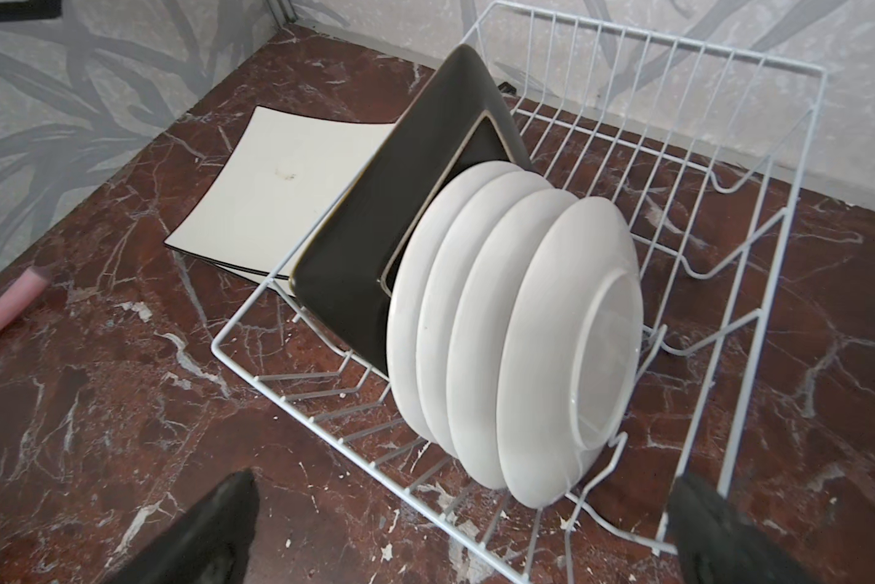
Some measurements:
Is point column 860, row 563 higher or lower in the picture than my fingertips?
lower
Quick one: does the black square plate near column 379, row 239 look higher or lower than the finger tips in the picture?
higher
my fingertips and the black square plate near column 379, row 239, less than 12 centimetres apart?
no
